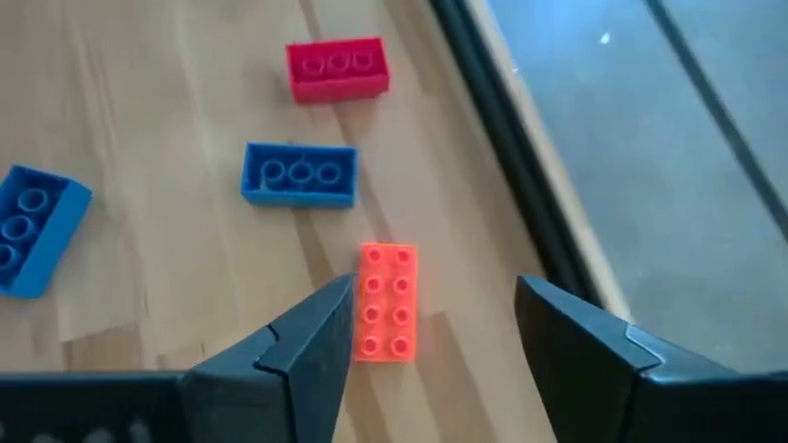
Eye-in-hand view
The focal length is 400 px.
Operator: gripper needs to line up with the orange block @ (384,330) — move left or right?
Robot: left
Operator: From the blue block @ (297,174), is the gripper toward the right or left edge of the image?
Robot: right
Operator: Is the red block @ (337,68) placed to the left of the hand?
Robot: Yes
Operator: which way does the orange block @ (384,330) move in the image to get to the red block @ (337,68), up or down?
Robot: up
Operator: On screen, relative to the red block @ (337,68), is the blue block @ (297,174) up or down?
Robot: down
